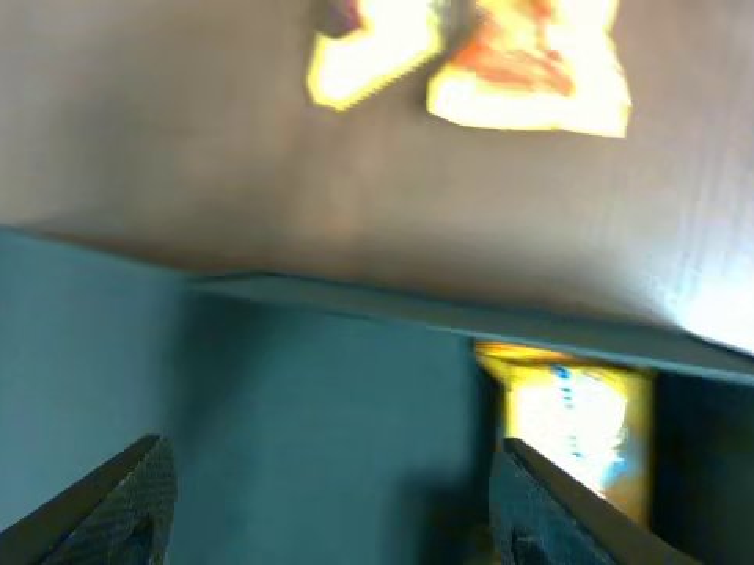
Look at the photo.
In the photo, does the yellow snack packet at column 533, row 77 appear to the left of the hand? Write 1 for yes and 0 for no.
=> 0
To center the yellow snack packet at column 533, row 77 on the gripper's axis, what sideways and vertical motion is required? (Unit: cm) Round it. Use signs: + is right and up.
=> [8, 6]
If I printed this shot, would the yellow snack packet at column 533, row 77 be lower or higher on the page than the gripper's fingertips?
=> higher
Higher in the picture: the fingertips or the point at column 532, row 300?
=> the point at column 532, row 300
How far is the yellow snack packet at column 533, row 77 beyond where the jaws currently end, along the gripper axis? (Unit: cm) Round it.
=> 13
